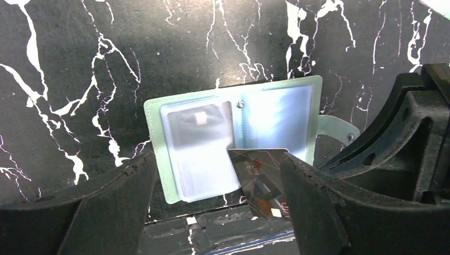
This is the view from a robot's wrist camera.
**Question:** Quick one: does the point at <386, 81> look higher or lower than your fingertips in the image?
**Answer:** Higher.

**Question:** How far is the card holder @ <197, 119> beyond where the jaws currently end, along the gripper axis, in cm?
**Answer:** 4.6 centimeters.

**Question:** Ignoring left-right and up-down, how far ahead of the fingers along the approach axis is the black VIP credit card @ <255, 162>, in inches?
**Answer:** 0.9 inches.

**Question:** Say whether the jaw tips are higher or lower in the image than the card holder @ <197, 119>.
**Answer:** Lower.

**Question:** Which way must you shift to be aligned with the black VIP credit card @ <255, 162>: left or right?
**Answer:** Right.

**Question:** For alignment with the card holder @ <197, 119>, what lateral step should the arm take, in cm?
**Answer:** 1.7 centimeters left.

